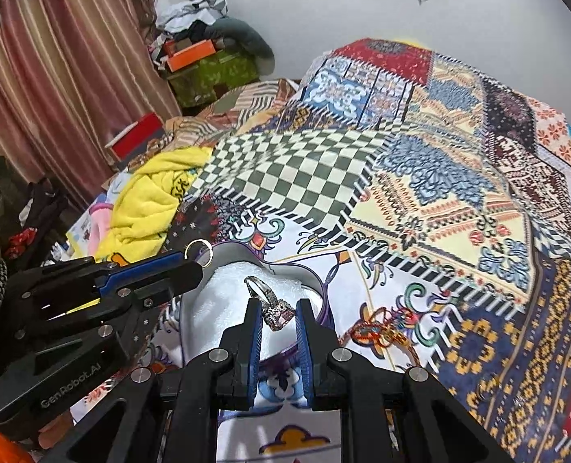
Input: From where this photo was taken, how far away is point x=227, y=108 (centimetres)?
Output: about 93.3 centimetres
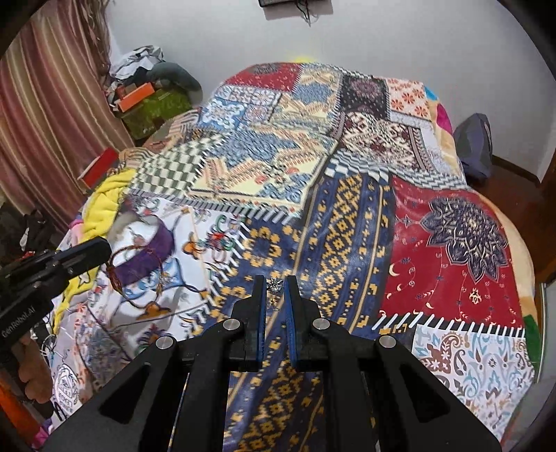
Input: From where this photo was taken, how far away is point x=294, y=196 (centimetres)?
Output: about 21.7 centimetres
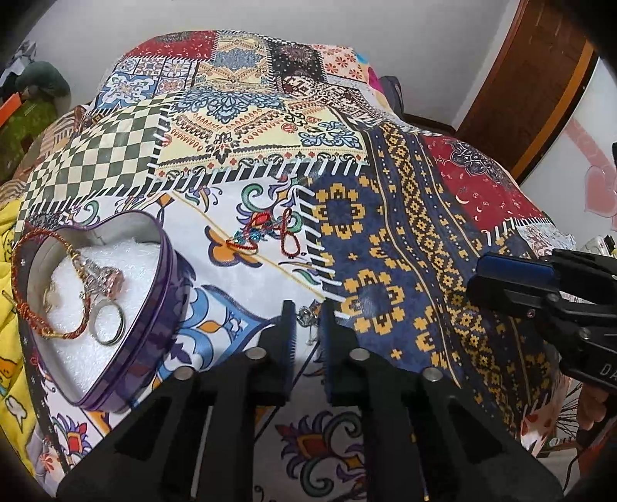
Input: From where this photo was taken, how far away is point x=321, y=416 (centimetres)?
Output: about 9.2 centimetres
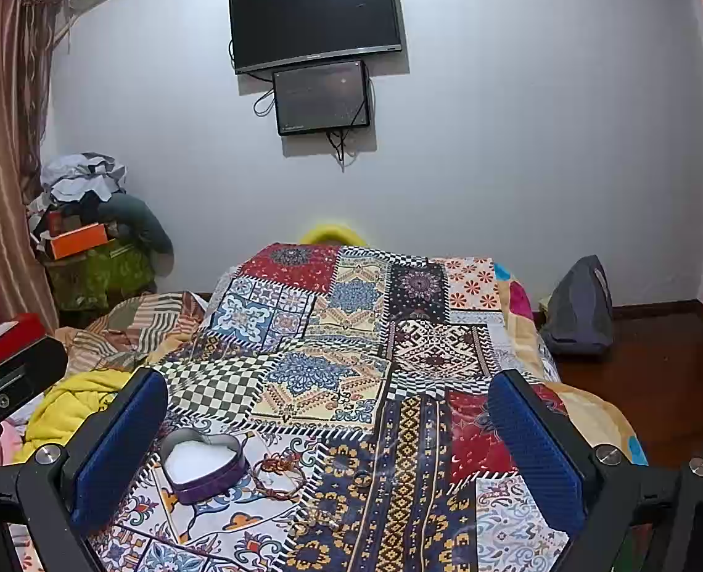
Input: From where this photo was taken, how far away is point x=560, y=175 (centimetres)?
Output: about 143.5 centimetres
